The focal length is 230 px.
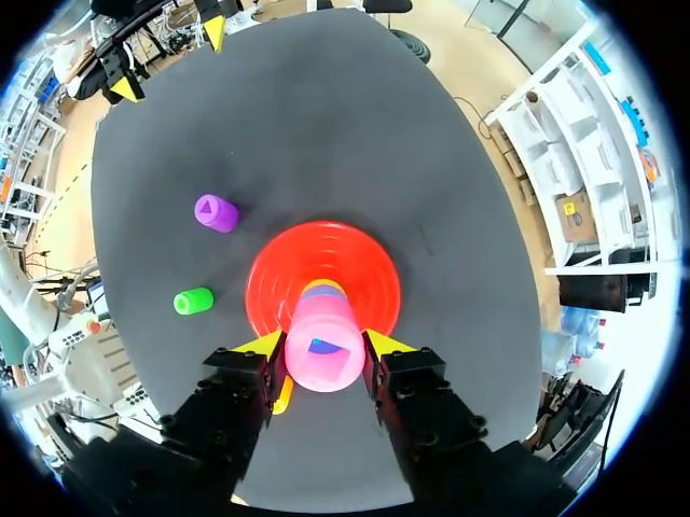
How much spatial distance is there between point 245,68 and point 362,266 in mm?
368

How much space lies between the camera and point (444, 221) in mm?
262

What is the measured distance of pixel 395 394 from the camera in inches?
2.56

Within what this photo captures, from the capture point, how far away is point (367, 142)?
0.265 metres

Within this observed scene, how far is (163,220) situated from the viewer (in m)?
0.250

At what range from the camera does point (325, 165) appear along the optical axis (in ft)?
0.858

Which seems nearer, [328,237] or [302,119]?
[328,237]

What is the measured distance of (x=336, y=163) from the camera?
26.2cm

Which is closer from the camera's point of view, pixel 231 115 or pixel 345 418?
pixel 345 418

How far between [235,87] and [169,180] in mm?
175

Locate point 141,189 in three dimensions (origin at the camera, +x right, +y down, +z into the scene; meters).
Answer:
(-0.295, -0.098, 0.251)

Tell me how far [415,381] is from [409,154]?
271 millimetres

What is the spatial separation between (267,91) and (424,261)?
1.058 feet

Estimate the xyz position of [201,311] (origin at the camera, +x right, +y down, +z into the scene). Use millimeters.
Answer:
(-164, 75, 245)

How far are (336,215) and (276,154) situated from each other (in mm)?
110

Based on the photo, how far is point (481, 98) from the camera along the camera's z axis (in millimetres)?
1070

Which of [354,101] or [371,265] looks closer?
[371,265]

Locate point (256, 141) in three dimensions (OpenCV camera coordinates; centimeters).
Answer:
(-9.9, -14.4, 26.1)

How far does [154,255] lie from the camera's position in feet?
0.809

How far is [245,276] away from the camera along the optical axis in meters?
0.250

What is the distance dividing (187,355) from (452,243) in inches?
15.00
